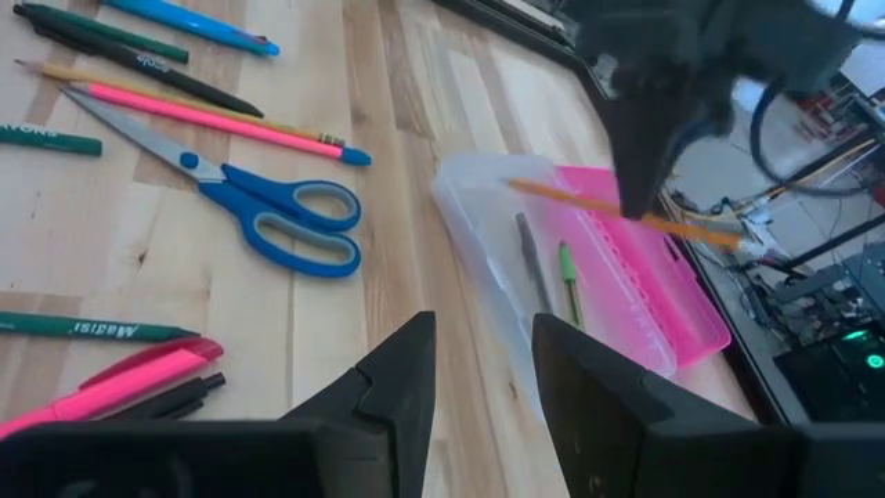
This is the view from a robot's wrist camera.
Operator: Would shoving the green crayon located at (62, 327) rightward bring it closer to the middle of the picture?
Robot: Yes
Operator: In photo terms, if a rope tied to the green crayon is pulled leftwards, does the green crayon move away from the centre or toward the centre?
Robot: Away from the centre
